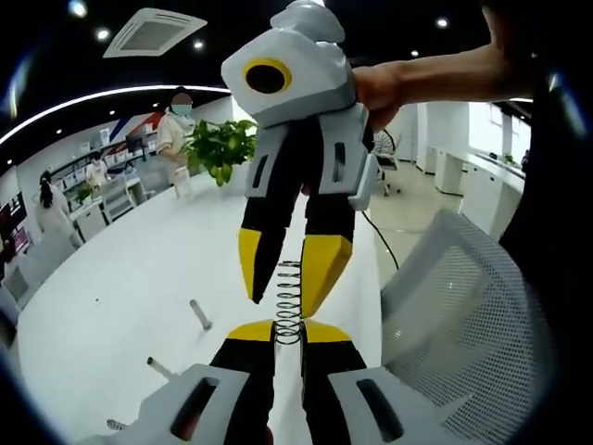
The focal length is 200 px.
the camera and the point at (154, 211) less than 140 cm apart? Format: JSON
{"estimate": true}
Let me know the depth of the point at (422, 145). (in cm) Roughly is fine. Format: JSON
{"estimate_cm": 365}
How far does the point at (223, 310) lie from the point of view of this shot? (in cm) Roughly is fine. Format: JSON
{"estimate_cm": 29}
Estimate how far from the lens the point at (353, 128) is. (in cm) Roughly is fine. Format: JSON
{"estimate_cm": 10}
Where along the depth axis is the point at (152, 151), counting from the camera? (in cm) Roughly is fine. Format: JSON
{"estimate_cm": 389}
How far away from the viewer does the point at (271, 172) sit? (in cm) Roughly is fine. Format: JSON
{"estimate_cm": 13}
